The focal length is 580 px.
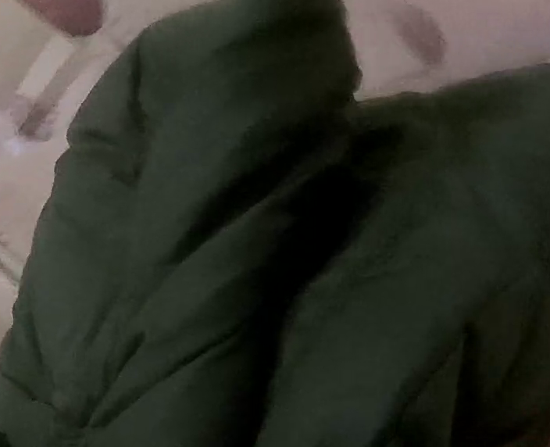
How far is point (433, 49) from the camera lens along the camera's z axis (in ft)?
1.48

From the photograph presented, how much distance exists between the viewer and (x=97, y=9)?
0.49 m

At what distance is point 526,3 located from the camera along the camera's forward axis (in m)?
0.40

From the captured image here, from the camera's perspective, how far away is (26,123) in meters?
0.72

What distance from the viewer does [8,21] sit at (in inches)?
24.18

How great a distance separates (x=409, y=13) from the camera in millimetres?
434

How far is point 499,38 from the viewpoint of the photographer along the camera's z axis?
42.4 centimetres

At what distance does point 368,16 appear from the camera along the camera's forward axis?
451 millimetres
